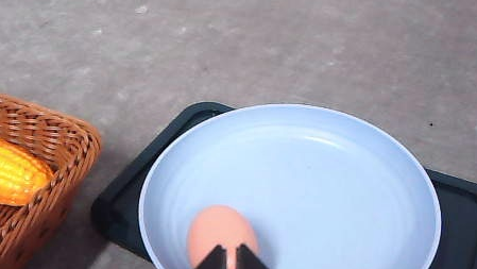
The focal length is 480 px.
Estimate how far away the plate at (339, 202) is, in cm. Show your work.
True size ≈ 19.6 cm
Edge pixels: (150, 171), (437, 247)
Size in pixels = √((437 - 150)² + (247 - 171)²) = 297 px
Distance from the camera = focal length × true size / size in pixels = 480 × 19.6 / 297 = 31.7 cm
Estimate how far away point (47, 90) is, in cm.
48.6
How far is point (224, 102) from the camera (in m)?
0.454
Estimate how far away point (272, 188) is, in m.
0.361
